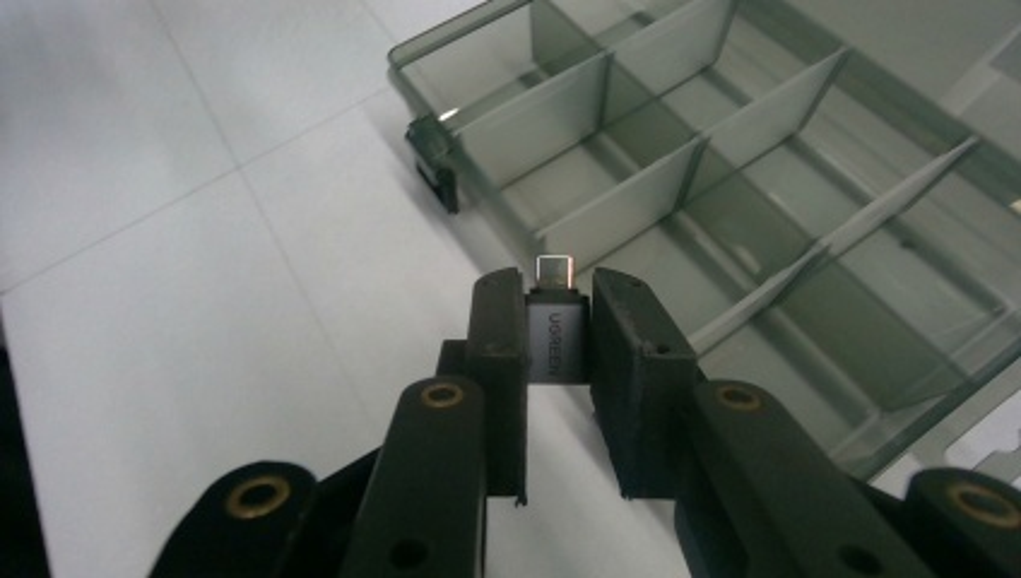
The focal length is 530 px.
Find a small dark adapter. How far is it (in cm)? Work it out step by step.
Position in the image: (555, 302)
Edge pixels: (557, 256), (557, 381)
Apparent size = 381 - 256 = 125 px
True size ≈ 2.4 cm
Distance = focal length * true size / apparent size = 530 * 2.4 / 125 = 10.2 cm
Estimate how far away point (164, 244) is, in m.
0.216
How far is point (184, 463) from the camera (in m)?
0.177
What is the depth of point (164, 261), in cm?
21.2
